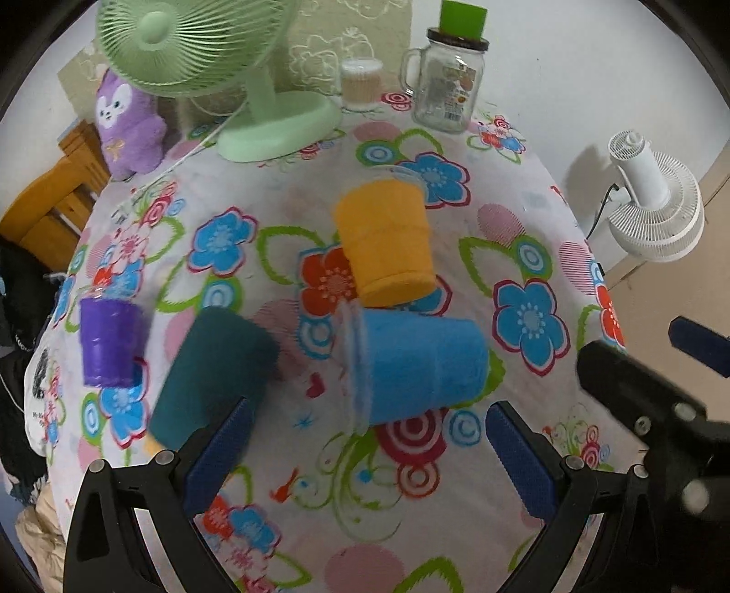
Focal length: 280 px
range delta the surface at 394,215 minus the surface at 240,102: -15.4 centimeters
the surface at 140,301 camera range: 21.7 centimeters
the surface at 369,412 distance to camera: 12.9 centimeters
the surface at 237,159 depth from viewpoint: 28.1 centimeters
